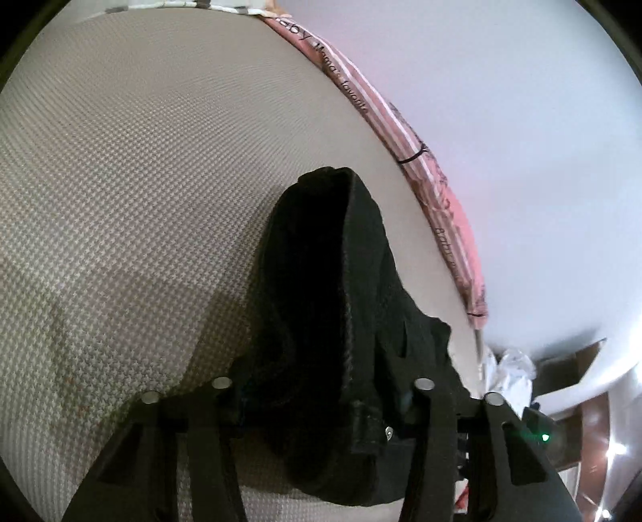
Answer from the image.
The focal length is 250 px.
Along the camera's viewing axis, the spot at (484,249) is seventy-five centimetres out.
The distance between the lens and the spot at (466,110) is forty-six centimetres.
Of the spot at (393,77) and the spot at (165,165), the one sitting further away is the spot at (393,77).
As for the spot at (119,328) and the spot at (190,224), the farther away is the spot at (190,224).
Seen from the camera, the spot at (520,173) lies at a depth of fifty-one centimetres.
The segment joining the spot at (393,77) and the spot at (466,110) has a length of twenty-one centimetres.
